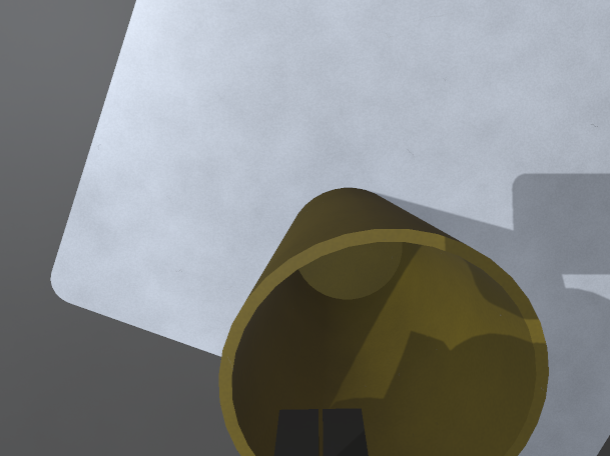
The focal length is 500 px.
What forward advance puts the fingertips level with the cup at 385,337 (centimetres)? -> 8.6 centimeters
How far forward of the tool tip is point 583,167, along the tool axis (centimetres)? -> 12.5 centimeters
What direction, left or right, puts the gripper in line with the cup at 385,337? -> right
